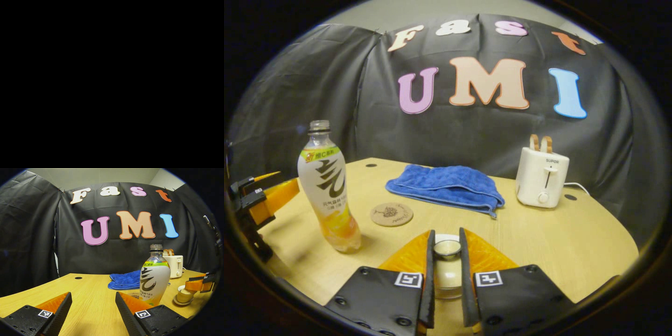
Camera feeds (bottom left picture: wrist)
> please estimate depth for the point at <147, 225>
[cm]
That's 76.6 centimetres.
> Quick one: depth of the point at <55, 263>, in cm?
Estimated at 73.5 centimetres.
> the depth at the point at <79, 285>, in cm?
Close to 45.6 centimetres.
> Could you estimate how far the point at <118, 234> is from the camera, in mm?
The depth is 789 millimetres.
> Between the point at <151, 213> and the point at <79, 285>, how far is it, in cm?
It's about 97.6 centimetres.
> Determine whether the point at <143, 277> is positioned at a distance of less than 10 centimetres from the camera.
no
